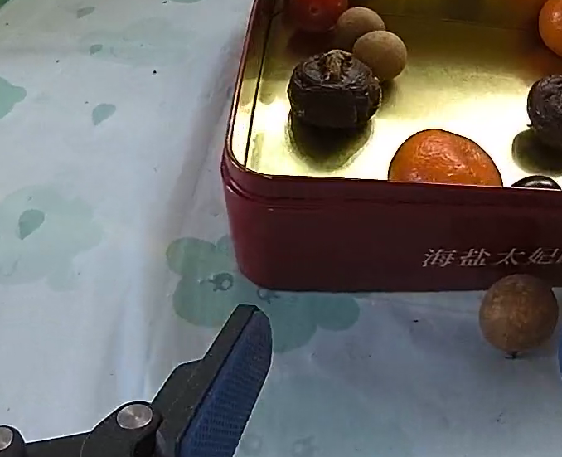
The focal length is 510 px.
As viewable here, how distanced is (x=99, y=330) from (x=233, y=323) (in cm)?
7.1

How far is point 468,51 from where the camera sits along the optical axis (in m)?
0.251

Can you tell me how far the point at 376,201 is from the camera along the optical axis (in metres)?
0.131

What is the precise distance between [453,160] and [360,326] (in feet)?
0.200

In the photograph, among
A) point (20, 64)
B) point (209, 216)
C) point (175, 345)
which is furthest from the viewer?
point (20, 64)

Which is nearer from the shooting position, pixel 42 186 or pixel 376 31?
pixel 42 186

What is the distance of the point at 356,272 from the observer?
6.16 inches

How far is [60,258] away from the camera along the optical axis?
175 mm

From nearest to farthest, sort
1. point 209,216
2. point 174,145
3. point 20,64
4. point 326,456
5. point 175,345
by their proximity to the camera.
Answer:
1. point 326,456
2. point 175,345
3. point 209,216
4. point 174,145
5. point 20,64

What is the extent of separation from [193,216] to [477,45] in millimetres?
184

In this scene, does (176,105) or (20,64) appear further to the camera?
(20,64)

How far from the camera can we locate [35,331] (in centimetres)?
15.8

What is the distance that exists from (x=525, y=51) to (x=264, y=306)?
211mm

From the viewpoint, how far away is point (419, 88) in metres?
0.231

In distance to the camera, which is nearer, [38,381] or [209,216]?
[38,381]

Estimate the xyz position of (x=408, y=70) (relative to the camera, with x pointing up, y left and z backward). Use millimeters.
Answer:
(78, -62, -239)

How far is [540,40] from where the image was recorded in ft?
0.860

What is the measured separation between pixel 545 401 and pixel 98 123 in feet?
0.681

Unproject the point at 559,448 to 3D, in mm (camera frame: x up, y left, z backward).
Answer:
(-70, -80, -128)

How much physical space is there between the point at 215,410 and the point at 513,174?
16.4 cm

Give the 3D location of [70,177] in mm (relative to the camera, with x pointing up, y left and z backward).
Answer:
(19, 89, -198)

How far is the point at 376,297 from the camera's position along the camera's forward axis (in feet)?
0.540

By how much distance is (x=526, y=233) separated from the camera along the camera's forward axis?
138mm
